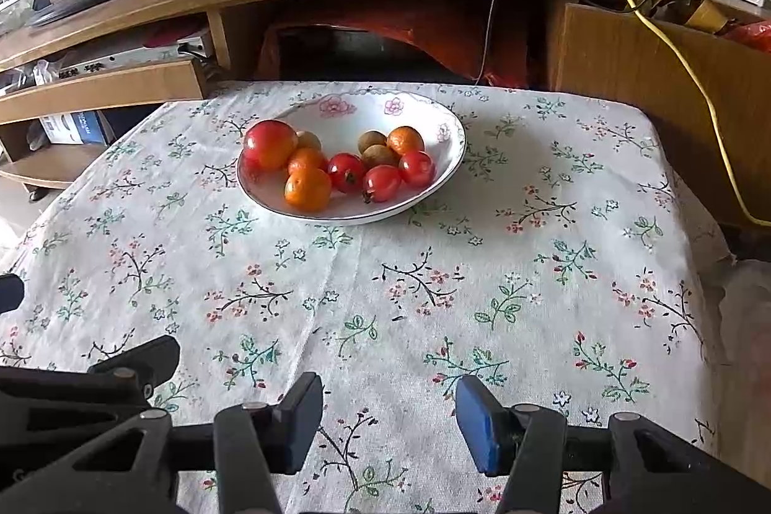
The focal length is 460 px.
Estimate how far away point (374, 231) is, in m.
0.333
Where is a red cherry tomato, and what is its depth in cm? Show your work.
Position in the image: (347, 170)
Endpoints: (342, 192), (349, 153)
Span in pixels = √((349 - 342)² + (192 - 153)²) = 40 px
Real span ≈ 3.0 cm
Depth = focal length · real span / span in pixels = 460 · 3.0 / 40 = 34.5 cm
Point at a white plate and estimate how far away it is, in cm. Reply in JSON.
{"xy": [337, 119], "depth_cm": 40.9}
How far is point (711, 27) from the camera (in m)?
0.320
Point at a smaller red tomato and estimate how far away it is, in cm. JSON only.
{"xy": [382, 181], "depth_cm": 32.5}
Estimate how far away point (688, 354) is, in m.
0.228
